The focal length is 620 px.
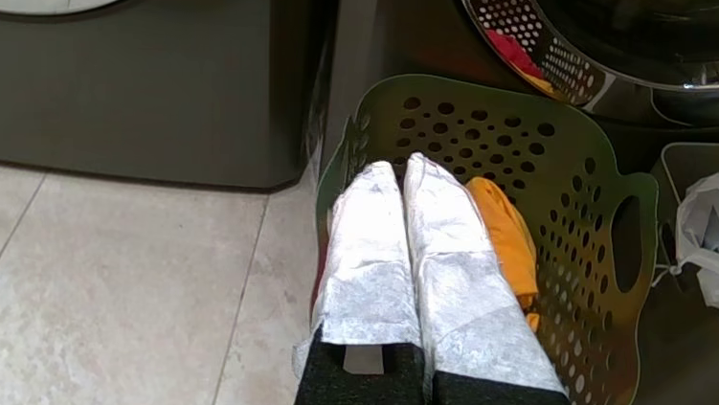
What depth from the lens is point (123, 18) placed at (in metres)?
0.69

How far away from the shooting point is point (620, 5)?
615mm

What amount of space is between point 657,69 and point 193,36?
1.668 ft

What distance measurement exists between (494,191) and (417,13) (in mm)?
245

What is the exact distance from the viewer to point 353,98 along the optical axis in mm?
752

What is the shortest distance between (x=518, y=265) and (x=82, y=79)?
573 mm

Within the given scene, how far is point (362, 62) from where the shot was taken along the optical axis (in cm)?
70.8

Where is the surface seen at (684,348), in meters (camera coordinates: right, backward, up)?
(0.322, -0.616, -0.145)

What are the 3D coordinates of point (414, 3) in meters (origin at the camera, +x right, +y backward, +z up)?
(0.056, -0.636, 0.203)

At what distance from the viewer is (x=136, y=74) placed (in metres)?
0.75

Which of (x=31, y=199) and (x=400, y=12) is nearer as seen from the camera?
(x=400, y=12)

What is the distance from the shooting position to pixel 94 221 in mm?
879

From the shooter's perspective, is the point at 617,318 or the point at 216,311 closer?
the point at 617,318

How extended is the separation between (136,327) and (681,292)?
634 millimetres

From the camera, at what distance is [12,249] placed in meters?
0.84

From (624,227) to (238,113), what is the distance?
48.0 cm

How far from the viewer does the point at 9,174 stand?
2.965 feet

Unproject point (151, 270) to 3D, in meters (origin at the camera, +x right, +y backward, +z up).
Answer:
(-0.284, -0.847, -0.094)

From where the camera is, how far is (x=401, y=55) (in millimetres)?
688

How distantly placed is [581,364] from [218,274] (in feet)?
1.59
